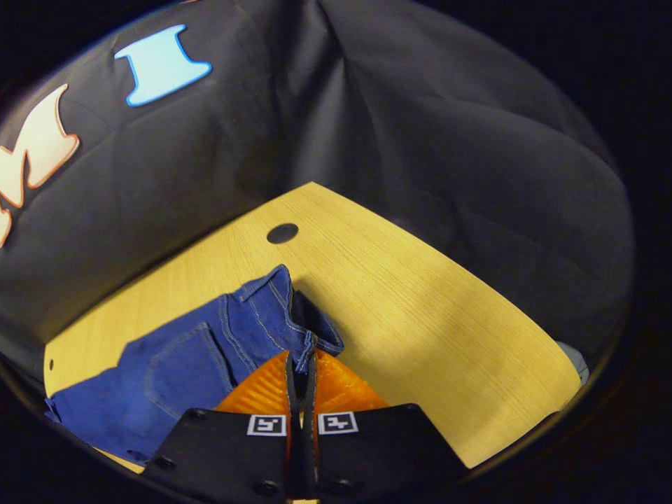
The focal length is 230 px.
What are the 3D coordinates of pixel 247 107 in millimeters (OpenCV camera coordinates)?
(-170, -353, 362)

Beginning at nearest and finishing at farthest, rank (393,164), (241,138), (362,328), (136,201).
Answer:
(362,328), (136,201), (241,138), (393,164)

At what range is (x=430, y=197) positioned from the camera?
607 millimetres

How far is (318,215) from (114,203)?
411 millimetres

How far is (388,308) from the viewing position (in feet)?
0.729

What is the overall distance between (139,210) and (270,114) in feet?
1.200

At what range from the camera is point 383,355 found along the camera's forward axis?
0.600 feet

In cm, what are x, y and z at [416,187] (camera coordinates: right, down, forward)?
(24.5, -21.5, 62.1)

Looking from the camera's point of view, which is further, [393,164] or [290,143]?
[393,164]

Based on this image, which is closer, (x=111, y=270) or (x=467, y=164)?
(x=111, y=270)

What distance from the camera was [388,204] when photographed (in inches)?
29.22

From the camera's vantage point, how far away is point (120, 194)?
0.272m

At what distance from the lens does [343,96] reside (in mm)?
485

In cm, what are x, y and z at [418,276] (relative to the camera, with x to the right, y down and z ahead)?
(9.4, 3.1, 24.5)

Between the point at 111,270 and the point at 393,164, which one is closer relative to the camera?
the point at 111,270

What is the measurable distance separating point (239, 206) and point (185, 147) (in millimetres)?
197

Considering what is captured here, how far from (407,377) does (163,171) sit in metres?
0.513

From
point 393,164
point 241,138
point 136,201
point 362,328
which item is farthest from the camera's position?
point 393,164

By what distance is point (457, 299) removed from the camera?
210 mm

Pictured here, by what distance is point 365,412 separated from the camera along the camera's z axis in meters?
0.061

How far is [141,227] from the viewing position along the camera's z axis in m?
0.329

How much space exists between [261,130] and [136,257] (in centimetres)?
42.2

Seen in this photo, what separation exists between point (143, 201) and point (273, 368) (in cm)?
43.7
